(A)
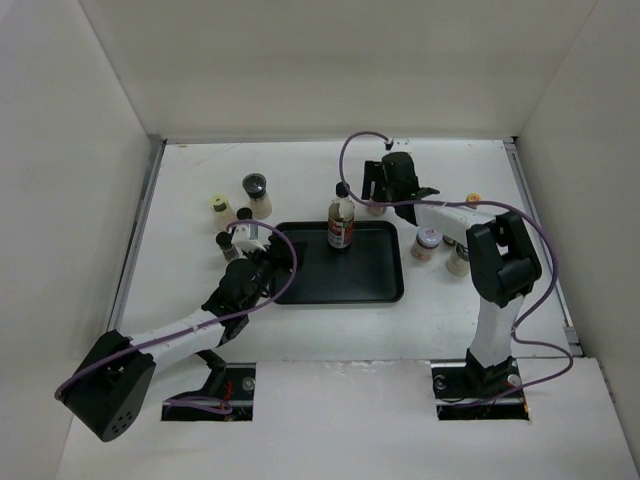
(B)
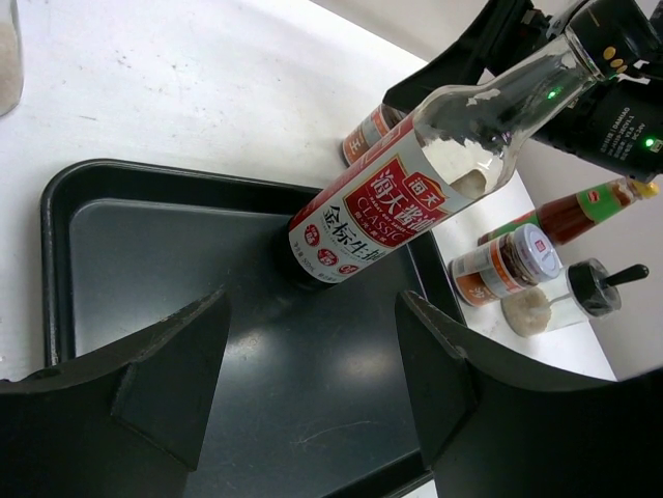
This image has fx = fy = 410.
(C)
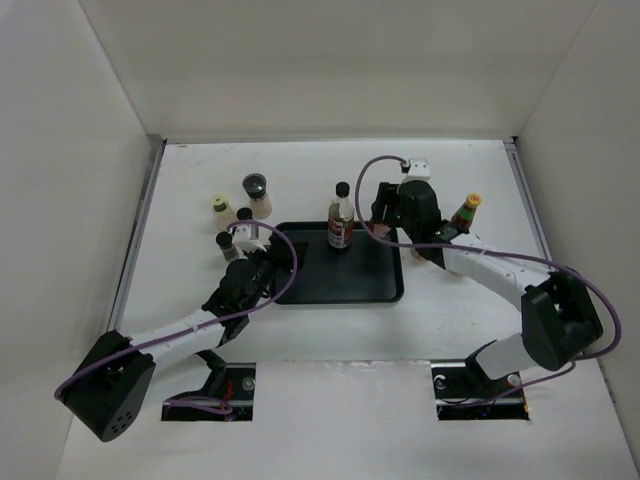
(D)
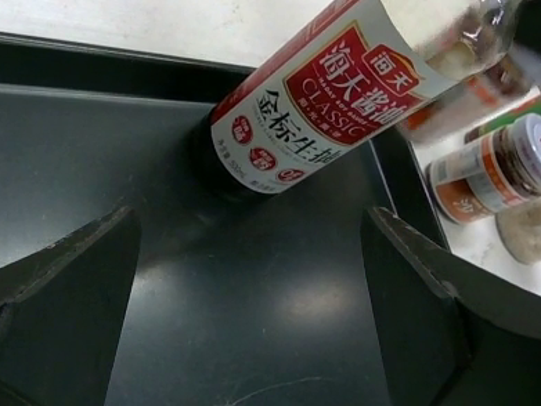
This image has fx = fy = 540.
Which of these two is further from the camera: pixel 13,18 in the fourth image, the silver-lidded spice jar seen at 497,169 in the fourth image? silver-lidded spice jar seen at 497,169 in the fourth image
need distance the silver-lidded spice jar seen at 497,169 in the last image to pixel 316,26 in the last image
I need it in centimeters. 23.4
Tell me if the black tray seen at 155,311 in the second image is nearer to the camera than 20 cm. Nope.
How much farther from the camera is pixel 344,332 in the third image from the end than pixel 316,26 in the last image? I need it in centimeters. 8.9
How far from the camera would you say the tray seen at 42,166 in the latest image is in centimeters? 26.0
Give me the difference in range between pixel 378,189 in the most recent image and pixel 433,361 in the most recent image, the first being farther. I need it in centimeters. 32.8
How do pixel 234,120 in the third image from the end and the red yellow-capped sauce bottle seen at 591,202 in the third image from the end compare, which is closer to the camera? pixel 234,120 in the third image from the end
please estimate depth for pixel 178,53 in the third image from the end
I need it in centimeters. 35.1
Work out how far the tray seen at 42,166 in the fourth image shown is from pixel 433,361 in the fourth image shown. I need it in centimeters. 22.4
